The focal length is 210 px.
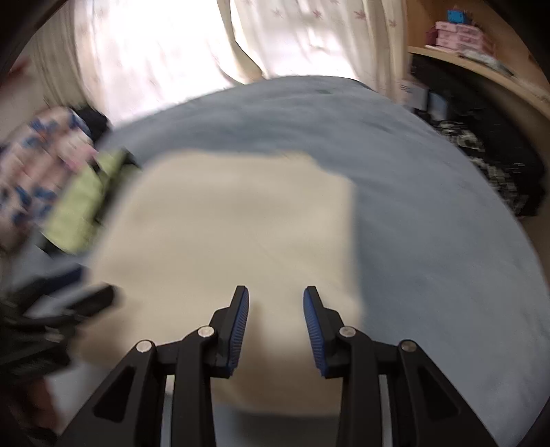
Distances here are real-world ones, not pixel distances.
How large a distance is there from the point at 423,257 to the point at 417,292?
4.8cm

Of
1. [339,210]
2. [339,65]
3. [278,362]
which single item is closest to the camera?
[278,362]

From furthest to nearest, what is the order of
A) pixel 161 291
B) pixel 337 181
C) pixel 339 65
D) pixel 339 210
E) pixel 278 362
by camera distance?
1. pixel 339 65
2. pixel 337 181
3. pixel 339 210
4. pixel 161 291
5. pixel 278 362

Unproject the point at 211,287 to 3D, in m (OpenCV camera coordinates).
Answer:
(-0.049, 0.038, 0.150)

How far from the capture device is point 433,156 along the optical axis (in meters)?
0.31

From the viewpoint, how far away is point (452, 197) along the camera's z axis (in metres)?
0.24

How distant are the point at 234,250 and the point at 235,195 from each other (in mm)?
72

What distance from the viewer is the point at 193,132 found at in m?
0.49

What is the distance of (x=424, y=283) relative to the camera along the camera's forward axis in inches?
7.12

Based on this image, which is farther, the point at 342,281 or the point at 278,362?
the point at 342,281

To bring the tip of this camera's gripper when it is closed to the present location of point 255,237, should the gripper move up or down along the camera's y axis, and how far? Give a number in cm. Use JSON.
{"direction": "up", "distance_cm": 3.6}

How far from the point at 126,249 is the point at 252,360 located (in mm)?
157

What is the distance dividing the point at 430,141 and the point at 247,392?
546mm

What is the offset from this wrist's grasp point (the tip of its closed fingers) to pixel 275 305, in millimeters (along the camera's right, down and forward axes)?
(-1, 11, 12)

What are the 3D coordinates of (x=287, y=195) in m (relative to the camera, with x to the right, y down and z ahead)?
(0.013, -0.043, 0.216)

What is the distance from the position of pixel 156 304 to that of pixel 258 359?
0.09 meters

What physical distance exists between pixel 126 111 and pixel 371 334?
4.807ft

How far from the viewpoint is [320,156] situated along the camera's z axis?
1.135 ft

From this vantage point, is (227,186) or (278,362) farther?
(227,186)

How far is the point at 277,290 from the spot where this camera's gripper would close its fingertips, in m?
0.02

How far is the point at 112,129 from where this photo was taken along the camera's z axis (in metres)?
0.88

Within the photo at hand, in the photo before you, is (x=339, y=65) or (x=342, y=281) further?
(x=339, y=65)

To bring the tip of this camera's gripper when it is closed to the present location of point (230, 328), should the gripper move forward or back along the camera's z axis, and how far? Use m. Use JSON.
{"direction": "back", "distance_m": 0.047}

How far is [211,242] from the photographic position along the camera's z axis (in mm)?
178

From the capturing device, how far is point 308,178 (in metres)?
0.23

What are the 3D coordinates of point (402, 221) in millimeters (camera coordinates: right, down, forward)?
(163, -20, 235)

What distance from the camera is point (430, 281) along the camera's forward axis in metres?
0.18
